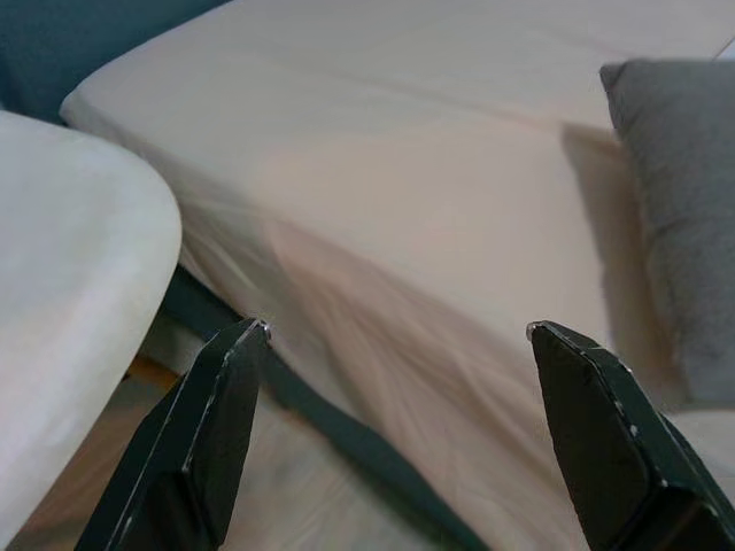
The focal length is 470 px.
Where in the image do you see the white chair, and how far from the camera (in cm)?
[70, 332], 29.8 cm

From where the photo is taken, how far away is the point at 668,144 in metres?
0.327

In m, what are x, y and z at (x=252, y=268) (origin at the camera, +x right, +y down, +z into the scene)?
(-0.112, -0.006, 0.439)

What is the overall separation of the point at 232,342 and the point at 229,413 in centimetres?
1.3

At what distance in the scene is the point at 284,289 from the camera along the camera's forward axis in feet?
1.394

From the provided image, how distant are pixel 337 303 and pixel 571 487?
1.019 feet

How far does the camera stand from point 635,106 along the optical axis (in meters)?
0.355

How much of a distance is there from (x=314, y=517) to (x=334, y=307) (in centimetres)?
42.3

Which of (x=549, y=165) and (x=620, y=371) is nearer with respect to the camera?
(x=620, y=371)

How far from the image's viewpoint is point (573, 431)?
0.288ft

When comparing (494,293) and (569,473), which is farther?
(494,293)

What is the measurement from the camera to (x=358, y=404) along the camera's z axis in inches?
17.46

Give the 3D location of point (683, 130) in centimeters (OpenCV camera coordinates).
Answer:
(22.2, -10.2, 33.0)

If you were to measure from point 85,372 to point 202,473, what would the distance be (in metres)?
0.266

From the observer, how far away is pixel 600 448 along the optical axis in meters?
0.078

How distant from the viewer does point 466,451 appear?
0.386 meters

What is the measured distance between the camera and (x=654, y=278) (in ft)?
0.934

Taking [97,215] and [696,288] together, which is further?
[97,215]
